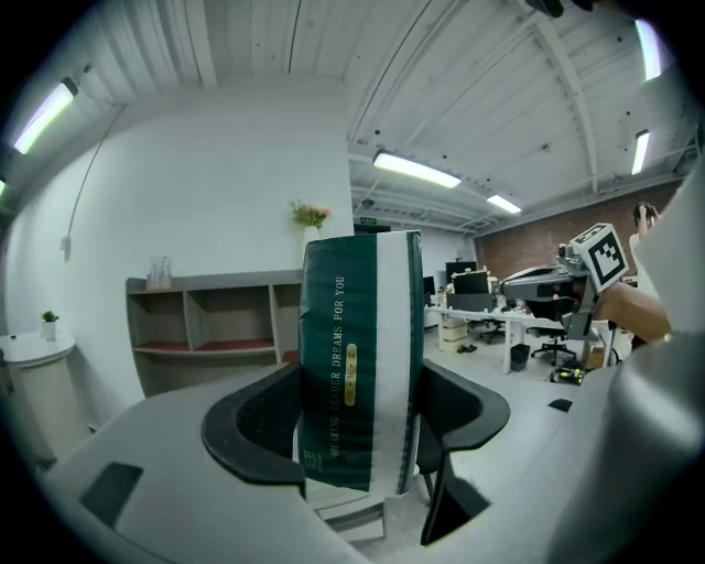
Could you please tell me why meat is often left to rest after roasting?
Resting lets the juices settle back through the meat, so it stays moister when sliced.

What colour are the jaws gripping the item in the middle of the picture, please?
Black

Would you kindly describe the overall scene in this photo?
This is a wide, fisheye view of a bright indoor workspace with office desks and chairs in the background. In the foreground, a dark gripper holds a packaged item upright, with a shelving unit behind it. A robotic gripper and part of a person can be seen on the right.

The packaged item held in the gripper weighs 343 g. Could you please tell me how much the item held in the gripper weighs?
343 g

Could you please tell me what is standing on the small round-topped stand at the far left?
It is a small green plant in a white pot.

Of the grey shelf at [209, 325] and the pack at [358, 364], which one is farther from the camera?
grey shelf

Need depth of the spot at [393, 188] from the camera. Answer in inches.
104.0

